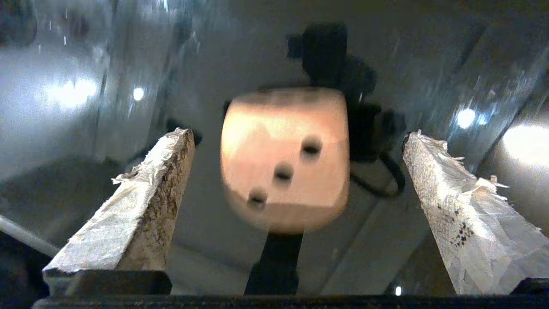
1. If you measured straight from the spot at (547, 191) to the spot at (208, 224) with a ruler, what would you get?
196 mm
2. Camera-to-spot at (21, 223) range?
208 mm
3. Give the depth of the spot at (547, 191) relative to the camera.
142 mm
